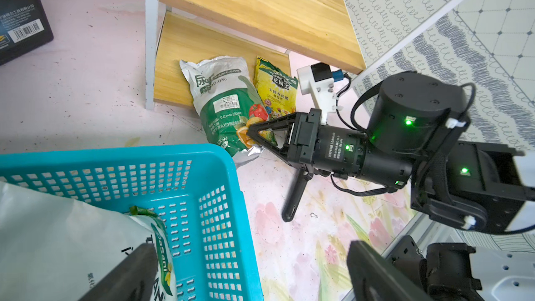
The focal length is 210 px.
From the fingertips, how far forward (along the gripper axis) is the white bag at column 41, row 244?
~23 millimeters
Do you need to move left to be aligned with the white bag at column 41, row 244? Return a boolean.
true
How far forward, along the gripper's axis, is the teal basket at column 180, row 181 from the tips of the jaws?
~178 millimeters
